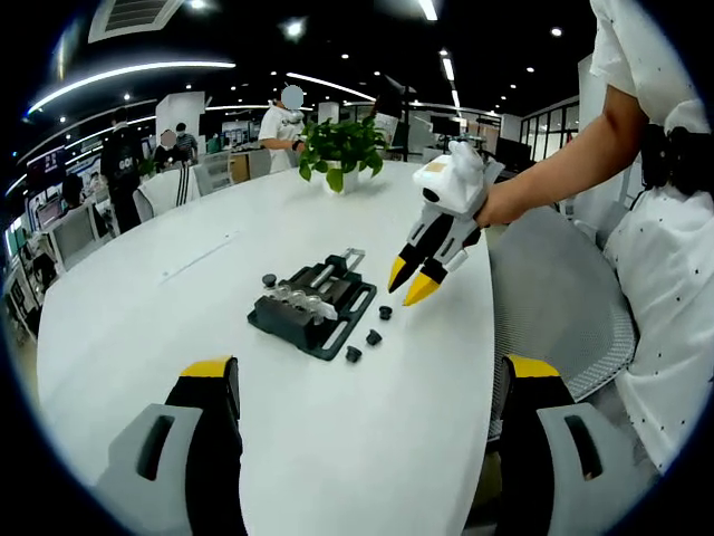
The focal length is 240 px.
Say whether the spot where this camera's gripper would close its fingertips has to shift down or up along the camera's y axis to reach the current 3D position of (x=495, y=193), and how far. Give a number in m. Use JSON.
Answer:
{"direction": "up", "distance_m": 0.141}

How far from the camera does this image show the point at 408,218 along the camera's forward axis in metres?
0.665

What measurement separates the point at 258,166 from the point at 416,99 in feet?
12.246

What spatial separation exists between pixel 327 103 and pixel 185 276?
5414mm

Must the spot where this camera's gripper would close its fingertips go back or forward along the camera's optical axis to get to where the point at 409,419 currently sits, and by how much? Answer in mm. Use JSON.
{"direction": "forward", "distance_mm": 70}

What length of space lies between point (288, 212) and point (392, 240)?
34.9 cm

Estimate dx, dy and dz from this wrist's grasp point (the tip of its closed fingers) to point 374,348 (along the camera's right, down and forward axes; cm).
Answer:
(0.8, 4.8, 15.1)

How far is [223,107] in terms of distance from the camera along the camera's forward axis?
12.936 ft

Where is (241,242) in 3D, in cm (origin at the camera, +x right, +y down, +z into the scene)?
(-29.1, -4.0, 50.1)

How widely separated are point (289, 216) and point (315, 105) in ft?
16.726

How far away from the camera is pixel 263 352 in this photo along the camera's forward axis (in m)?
0.249

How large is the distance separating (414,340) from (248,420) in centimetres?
21.6

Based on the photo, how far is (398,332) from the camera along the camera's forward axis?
0.291 meters

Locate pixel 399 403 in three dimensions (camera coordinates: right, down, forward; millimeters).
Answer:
(35, 144, 202)

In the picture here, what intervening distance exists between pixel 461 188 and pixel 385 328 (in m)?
0.196

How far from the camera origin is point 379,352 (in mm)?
262

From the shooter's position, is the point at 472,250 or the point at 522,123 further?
the point at 522,123

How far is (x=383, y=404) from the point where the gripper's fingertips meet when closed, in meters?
0.122

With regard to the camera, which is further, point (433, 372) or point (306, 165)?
point (306, 165)

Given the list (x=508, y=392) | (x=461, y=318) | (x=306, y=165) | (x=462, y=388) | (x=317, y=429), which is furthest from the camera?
(x=306, y=165)

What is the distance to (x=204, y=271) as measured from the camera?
0.390m

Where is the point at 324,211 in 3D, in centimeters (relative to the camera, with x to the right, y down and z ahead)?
(-12.3, -14.6, 69.6)

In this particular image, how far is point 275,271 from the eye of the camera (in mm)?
403

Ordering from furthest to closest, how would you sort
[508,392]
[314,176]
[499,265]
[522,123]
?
[522,123]
[314,176]
[499,265]
[508,392]

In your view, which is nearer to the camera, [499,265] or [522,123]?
[499,265]

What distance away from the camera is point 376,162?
0.814 metres

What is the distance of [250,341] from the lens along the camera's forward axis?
0.261 meters
